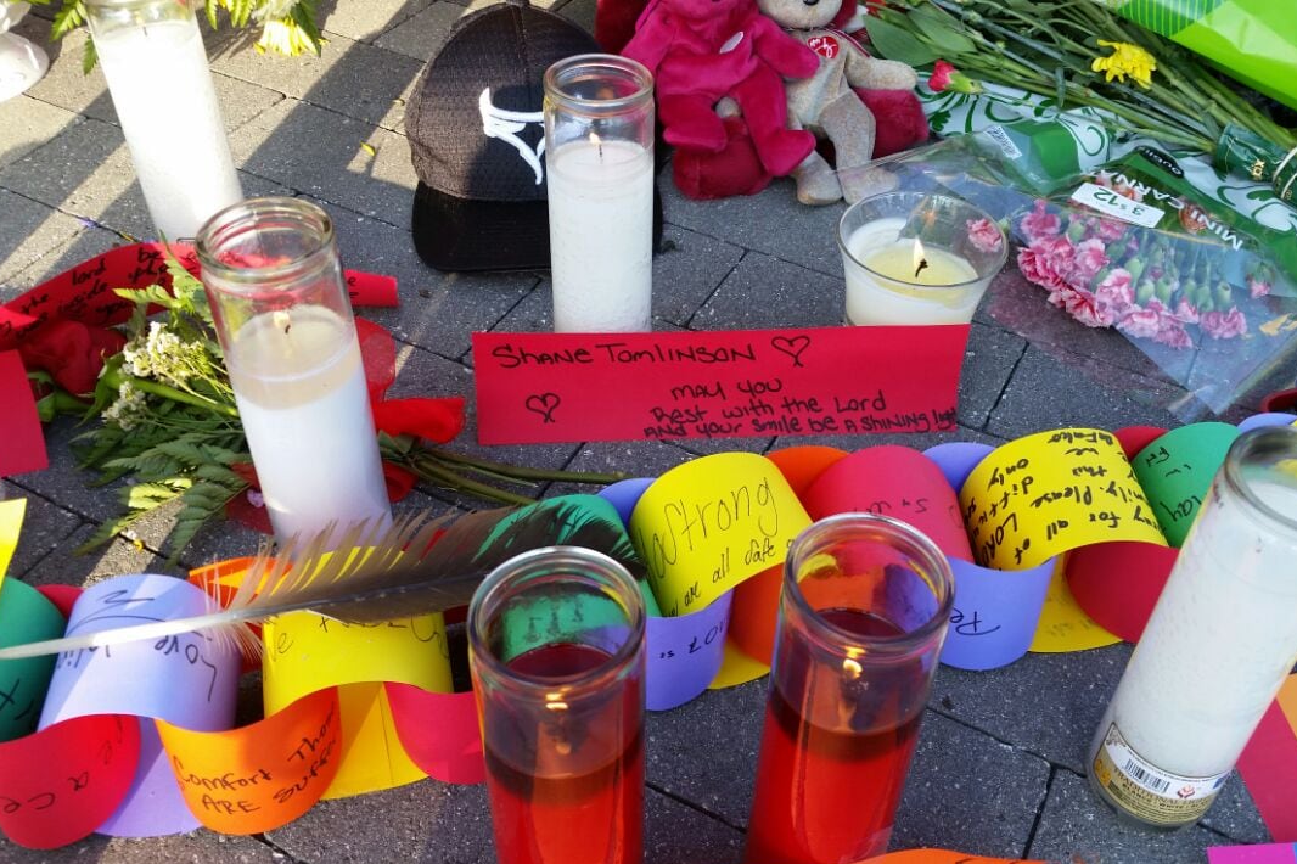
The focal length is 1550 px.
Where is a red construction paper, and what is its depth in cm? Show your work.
Pixel: (716, 386)
Edges: (477, 390), (959, 376)
Size in the image = sqrt((959 - 477)^2 + (390 - 376)^2) = 482 px
Actual size: about 28.6 cm
Depth = focal length * actual size / size in the image = 1550 * 28.6 / 482 = 92.0 cm
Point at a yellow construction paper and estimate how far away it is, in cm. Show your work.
Pixel: (1054, 499)
Edges: (961, 514), (1140, 487)
Size in the image = sqrt((1140 - 961)^2 + (514 - 487)^2) = 181 px
Actual size: about 9.0 cm
Depth = focal length * actual size / size in the image = 1550 * 9.0 / 181 = 77.1 cm
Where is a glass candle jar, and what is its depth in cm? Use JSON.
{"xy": [1233, 620], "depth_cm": 64.9}
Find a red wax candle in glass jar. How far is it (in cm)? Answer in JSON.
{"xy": [844, 689], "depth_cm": 59.0}
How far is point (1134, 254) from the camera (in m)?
1.060
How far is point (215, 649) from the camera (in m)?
0.699
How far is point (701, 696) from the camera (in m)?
0.781
